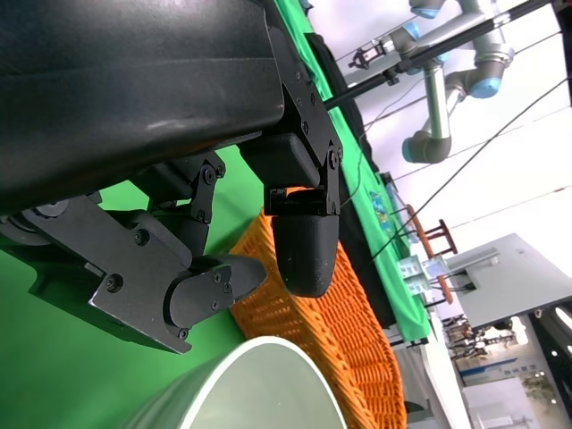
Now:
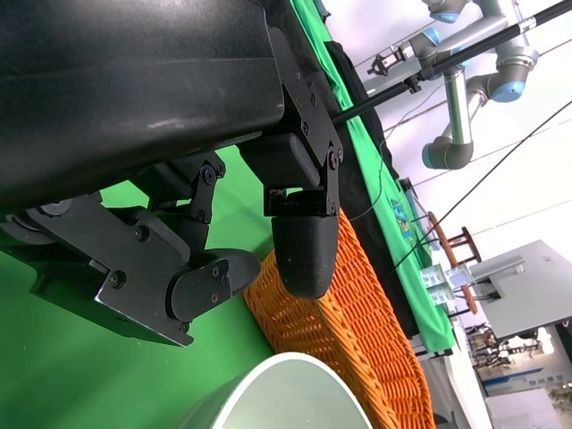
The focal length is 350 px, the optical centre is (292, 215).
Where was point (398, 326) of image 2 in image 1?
[371, 313]
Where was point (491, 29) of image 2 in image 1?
[469, 25]
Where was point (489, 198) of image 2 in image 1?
[466, 193]
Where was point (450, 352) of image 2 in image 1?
[425, 341]
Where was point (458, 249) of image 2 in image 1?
[434, 241]
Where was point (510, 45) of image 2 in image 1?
[488, 41]
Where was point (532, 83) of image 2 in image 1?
[509, 78]
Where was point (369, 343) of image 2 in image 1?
[342, 330]
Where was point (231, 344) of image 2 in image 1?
[200, 327]
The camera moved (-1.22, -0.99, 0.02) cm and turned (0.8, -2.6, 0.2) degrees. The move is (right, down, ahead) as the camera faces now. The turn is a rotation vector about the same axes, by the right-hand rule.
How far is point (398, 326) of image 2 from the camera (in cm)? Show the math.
Match in image 1: (371, 313)
Lens distortion: small
With the camera's turn undone = (371, 313) rotated by (-0.8, 2.6, -0.2) degrees = (389, 319)
Disparity in x = 389 − 398 = -9 px, too small to triangulate
Depth by eye ≈ 45.5 cm
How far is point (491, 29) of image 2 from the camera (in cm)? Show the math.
Match in image 1: (469, 25)
Lens distortion: small
With the camera's turn undone = (469, 25) rotated by (-0.8, 2.6, -0.2) degrees = (487, 26)
Disparity in x = 487 − 491 = -4 px, too small to triangulate
Depth by eye ≈ 135.6 cm
